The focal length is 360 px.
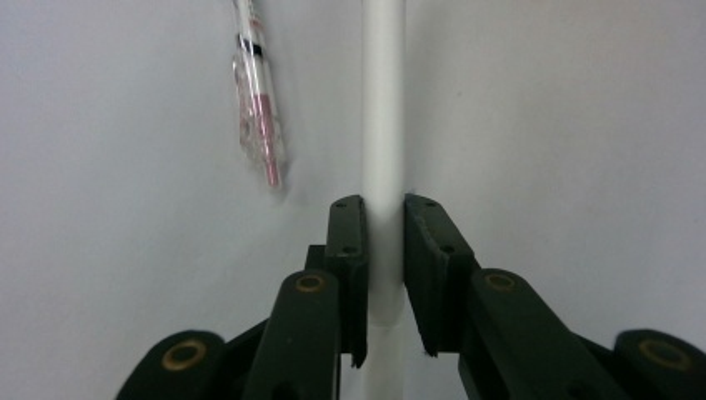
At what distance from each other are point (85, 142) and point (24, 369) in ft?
0.296

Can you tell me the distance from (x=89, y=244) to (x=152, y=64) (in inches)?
3.15

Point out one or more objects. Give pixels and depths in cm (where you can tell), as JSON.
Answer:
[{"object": "smooth white cylindrical pen", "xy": [383, 107], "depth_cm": 8.5}, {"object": "slim clear pen", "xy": [255, 100]}]

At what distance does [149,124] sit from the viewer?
5.96 inches

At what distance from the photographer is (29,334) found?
0.138 meters

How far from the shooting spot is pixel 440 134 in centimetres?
14.4

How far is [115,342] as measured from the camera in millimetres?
136

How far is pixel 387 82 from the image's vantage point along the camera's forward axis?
0.085 metres

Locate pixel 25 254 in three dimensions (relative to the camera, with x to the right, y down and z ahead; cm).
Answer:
(-13.1, 2.2, 14.4)

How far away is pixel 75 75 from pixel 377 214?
15.6 cm

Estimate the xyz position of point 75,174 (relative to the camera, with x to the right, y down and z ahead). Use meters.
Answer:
(-0.115, -0.011, 0.149)

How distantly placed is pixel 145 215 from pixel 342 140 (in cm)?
8.4

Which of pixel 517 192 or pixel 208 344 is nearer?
pixel 208 344

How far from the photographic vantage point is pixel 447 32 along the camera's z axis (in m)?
0.152

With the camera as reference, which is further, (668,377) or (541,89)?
(541,89)

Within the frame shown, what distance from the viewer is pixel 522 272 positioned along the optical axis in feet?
0.437

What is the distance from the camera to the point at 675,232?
133 millimetres
